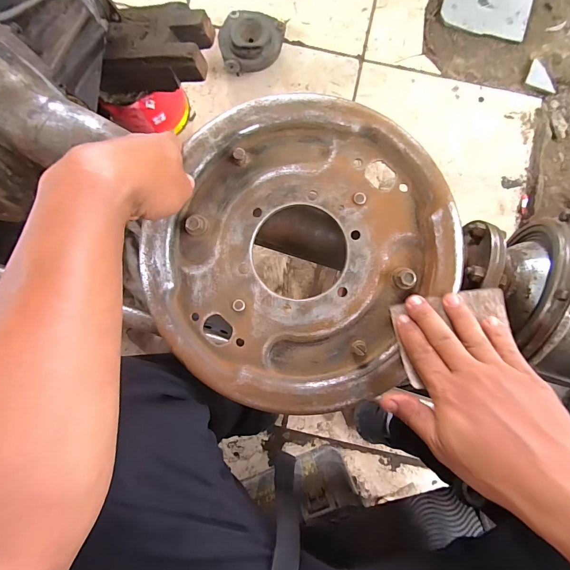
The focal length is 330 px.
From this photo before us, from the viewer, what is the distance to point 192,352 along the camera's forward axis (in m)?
0.32

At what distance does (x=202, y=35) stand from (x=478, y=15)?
631 millimetres

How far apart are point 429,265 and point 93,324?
0.924 feet

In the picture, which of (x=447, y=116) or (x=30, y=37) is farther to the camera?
(x=447, y=116)

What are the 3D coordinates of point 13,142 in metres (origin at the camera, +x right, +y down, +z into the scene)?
(-0.269, -0.141, 0.333)

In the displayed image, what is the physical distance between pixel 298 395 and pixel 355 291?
0.11 meters

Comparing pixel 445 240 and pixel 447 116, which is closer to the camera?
pixel 445 240

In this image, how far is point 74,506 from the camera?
16.8 centimetres

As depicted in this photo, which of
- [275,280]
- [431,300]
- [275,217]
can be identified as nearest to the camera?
[431,300]

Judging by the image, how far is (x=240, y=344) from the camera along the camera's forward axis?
0.33m

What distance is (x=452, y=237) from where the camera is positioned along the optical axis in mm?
312

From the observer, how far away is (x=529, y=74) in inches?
28.34

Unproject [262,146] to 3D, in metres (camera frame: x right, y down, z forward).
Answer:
(-0.023, -0.140, 0.337)

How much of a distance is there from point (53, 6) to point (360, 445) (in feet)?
2.70

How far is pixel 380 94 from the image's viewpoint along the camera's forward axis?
717mm

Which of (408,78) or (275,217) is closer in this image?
(275,217)

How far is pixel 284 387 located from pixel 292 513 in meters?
0.12

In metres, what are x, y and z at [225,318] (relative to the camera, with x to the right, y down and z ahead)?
(-0.058, 0.033, 0.326)

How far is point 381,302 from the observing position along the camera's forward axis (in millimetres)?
326

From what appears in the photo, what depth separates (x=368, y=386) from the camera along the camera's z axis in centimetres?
30.7

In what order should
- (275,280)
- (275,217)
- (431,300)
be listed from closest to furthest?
(431,300) < (275,217) < (275,280)

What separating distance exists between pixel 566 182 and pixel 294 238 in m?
0.70

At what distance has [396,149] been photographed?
0.32 metres
